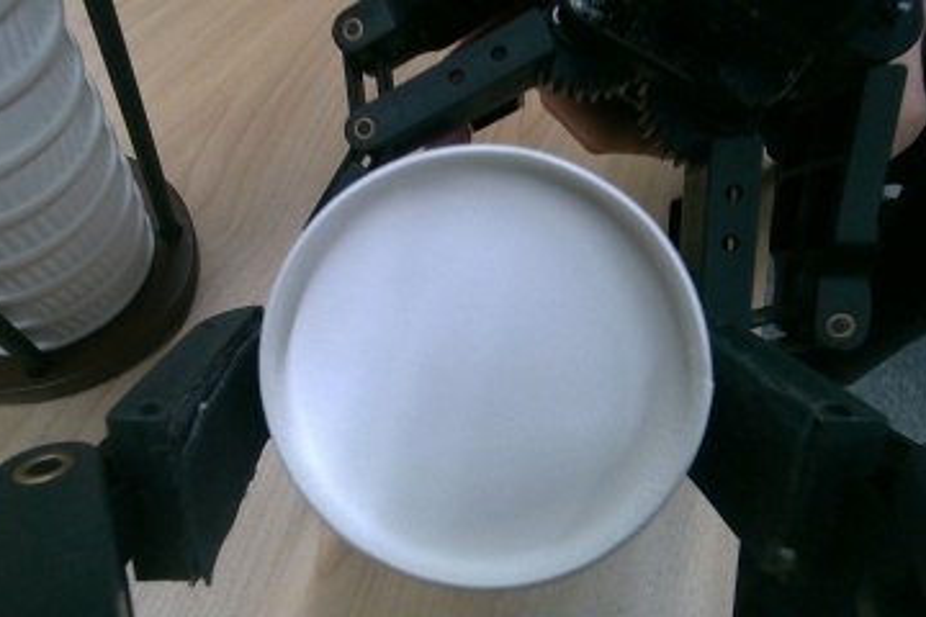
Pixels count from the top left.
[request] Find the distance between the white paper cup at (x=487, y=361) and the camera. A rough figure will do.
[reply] 8 cm
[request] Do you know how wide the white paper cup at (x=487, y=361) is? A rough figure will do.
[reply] 6 cm
